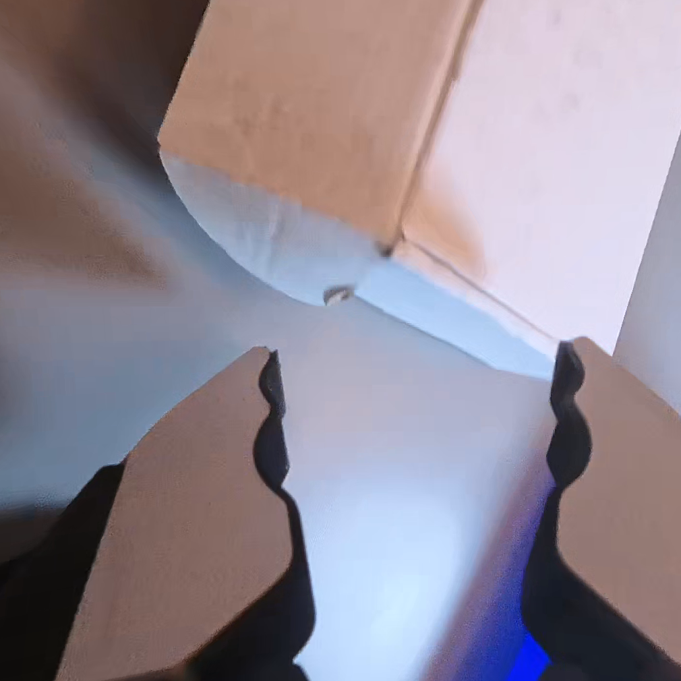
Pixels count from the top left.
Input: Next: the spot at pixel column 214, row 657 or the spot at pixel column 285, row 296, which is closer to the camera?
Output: spot at pixel column 214, row 657
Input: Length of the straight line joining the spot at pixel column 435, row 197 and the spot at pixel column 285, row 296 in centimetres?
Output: 6.0
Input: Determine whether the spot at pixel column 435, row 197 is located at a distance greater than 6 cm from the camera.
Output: Yes.
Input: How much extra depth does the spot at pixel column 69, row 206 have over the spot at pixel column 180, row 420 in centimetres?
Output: 3.4
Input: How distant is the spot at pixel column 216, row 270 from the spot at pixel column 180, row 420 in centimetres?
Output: 6.3
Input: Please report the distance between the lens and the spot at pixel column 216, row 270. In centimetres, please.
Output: 15.7
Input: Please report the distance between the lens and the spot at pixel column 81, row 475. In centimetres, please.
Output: 14.4
